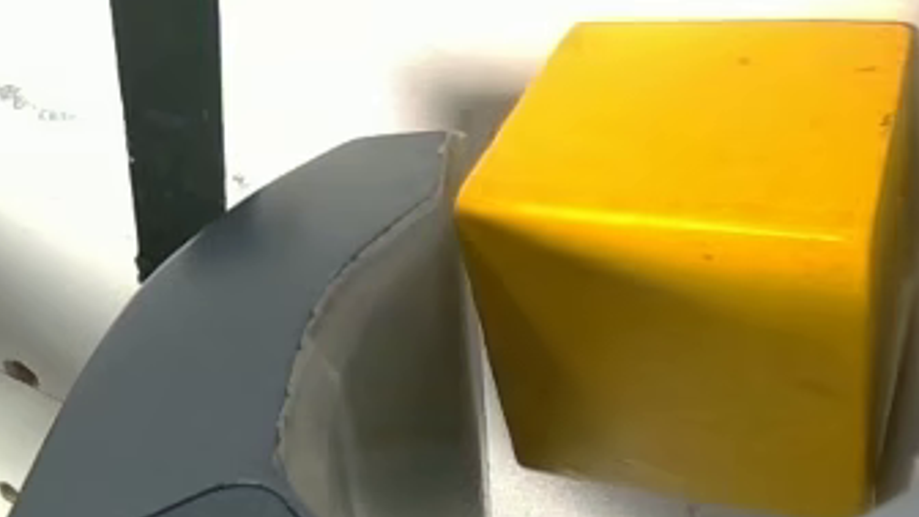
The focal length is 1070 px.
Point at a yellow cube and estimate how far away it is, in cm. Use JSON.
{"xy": [682, 211], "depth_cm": 10.0}
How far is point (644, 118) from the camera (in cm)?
11.3
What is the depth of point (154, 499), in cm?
7.7
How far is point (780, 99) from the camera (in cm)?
11.1
